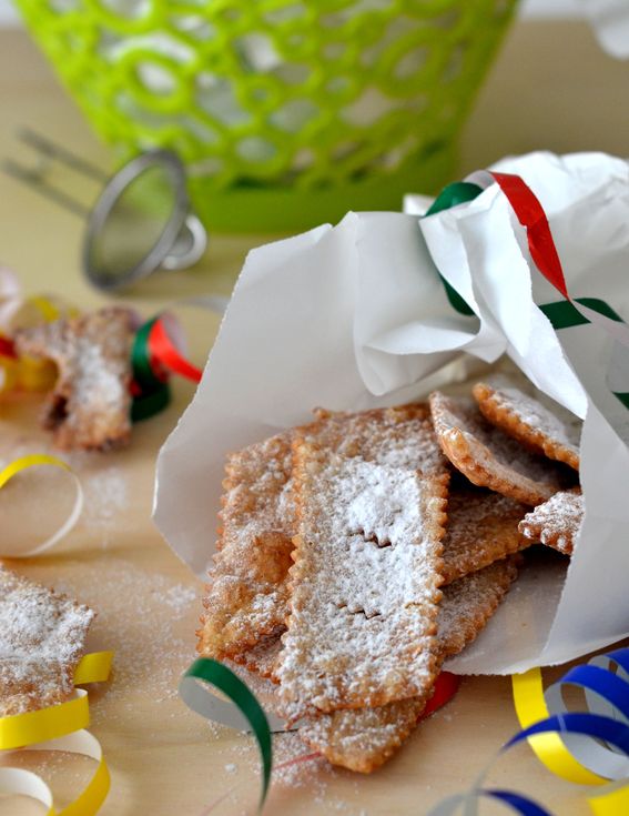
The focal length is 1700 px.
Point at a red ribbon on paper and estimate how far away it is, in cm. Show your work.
Pixel: (534, 228)
Edge pixels: (508, 173), (567, 299)
Size in pixels = sqrt((567 - 508)^2 + (299 - 173)^2) = 139 px
Real size: about 4.7 cm
Depth = focal length * real size / size in pixels = 1700 * 4.7 / 139 = 57.5 cm
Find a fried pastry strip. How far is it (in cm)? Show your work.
Pixel: (363, 583)
Edge pixels: (354, 707), (369, 463)
Size in pixels = sqrt((369 - 354)^2 + (707 - 463)^2) = 244 px
Real size: about 7.7 cm
Depth = focal length * real size / size in pixels = 1700 * 7.7 / 244 = 53.6 cm
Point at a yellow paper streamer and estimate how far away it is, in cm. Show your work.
Pixel: (547, 742)
Edge pixels: (514, 675), (578, 784)
Size in pixels = sqrt((578 - 514)^2 + (784 - 675)^2) = 126 px
Real size: about 3.8 cm
Depth = focal length * real size / size in pixels = 1700 * 3.8 / 126 = 51.3 cm
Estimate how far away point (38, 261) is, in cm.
79.9
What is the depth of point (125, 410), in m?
0.664
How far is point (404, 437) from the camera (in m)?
0.584
